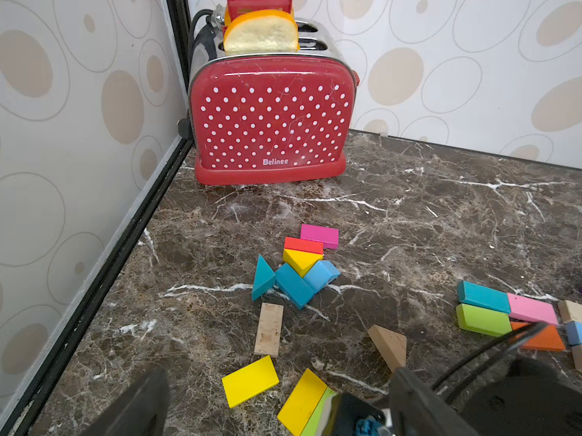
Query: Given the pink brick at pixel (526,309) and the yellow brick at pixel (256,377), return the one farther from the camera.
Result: Probably the pink brick.
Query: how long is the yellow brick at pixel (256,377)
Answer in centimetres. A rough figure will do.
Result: around 6 centimetres
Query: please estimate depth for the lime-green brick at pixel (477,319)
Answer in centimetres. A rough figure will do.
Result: The lime-green brick at pixel (477,319) sits about 35 centimetres away.
